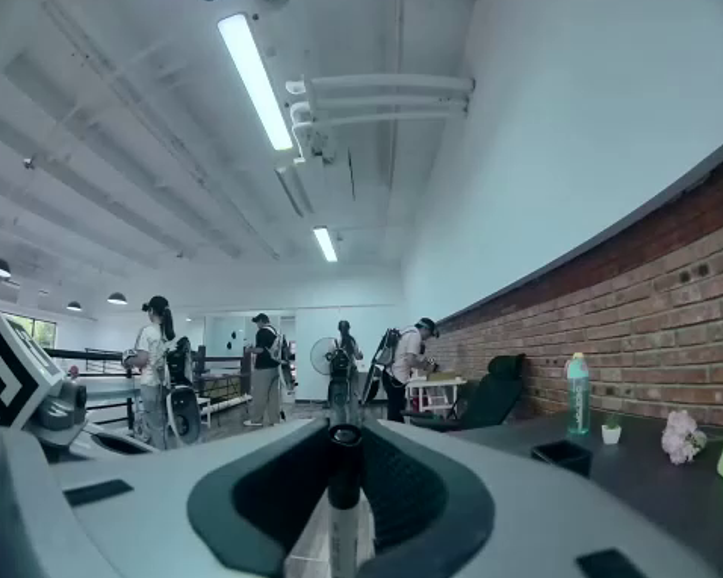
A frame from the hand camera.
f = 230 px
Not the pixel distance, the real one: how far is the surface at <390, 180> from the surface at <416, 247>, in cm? Around 132.0 cm, point to point.
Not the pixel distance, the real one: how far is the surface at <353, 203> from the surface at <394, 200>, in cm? Around 62.7 cm, point to point.
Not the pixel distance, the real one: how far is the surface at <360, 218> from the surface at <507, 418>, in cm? Around 341.3 cm, point to point.
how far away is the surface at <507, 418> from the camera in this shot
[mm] It's about 1370 mm away.
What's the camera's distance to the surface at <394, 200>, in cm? The surface at <394, 200> sits about 327.6 cm away.
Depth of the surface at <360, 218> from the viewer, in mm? About 3812 mm.
